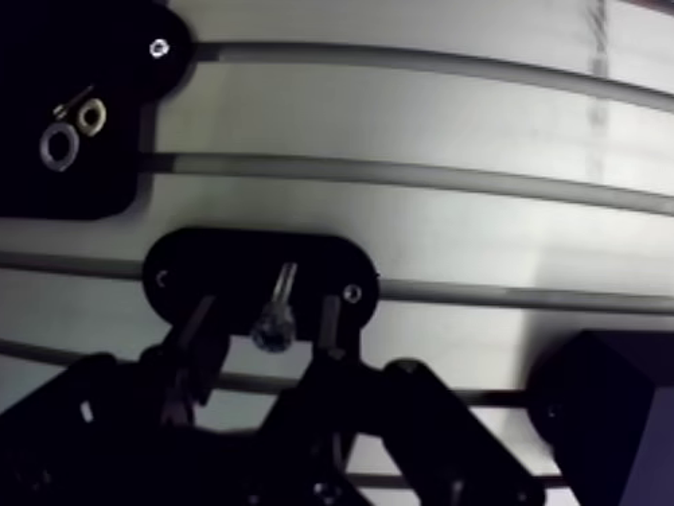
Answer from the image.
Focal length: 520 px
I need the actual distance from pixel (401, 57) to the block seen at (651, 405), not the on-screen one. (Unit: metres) 0.174 m
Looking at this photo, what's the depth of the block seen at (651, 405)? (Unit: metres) 0.154 m
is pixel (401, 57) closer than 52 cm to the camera Yes
